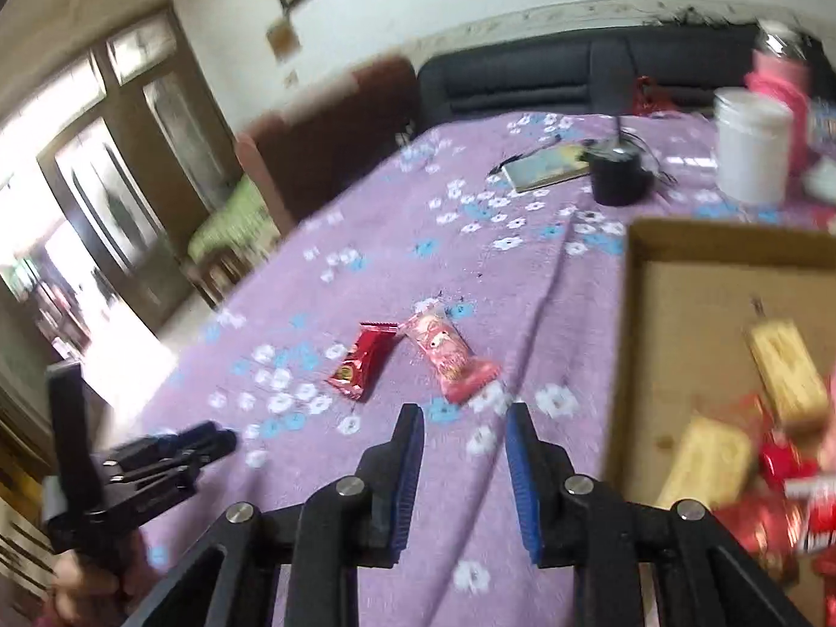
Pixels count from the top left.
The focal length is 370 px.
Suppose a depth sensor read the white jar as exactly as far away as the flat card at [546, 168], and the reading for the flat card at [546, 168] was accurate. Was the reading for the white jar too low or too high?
too high

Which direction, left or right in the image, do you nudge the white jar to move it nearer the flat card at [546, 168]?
left

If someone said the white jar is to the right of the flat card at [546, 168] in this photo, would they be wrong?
no

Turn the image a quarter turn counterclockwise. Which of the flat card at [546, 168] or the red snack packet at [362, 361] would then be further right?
the red snack packet

